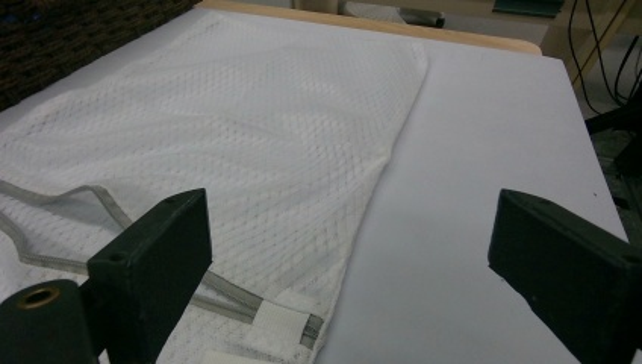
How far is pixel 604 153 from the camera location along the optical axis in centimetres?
108.4

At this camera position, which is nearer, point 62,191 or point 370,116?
point 62,191

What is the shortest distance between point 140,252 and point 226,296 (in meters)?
0.105

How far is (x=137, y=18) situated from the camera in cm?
37.1

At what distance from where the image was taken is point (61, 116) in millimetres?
260

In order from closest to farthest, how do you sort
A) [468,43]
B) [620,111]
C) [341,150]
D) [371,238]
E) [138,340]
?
[138,340] < [371,238] < [341,150] < [468,43] < [620,111]

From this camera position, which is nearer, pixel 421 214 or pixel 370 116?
pixel 421 214

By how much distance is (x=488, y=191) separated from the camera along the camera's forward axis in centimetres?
21.0

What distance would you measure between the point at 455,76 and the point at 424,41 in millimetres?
79

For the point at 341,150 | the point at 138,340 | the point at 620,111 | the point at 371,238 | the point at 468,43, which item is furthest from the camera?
the point at 620,111

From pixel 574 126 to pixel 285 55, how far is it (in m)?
0.265

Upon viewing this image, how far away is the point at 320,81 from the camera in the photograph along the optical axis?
0.303 meters

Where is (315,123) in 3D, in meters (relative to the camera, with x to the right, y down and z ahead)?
(-0.003, -0.046, 0.258)

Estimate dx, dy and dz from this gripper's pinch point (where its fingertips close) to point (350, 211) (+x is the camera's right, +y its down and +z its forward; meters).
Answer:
(0.009, 0.009, 0.085)

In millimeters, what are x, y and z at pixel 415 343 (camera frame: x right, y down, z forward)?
(43, 71, 145)

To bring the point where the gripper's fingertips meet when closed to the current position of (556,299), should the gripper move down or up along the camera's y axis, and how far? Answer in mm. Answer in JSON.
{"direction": "down", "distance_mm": 18}

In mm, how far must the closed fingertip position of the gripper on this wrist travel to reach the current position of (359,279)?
69

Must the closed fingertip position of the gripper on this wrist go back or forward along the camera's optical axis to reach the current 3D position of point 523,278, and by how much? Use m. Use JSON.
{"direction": "back", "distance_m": 0.028}

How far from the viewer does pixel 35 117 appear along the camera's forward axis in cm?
25.7

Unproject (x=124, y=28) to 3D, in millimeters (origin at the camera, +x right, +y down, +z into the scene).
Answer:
(-215, -171, 360)

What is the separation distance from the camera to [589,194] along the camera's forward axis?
207 mm

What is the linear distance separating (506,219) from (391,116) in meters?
0.188

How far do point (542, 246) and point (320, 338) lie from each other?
0.329ft

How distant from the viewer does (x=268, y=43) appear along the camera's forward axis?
36.4cm

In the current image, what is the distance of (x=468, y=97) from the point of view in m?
0.287

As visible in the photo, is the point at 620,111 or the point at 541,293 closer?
the point at 541,293

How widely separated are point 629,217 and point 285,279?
117.8 centimetres
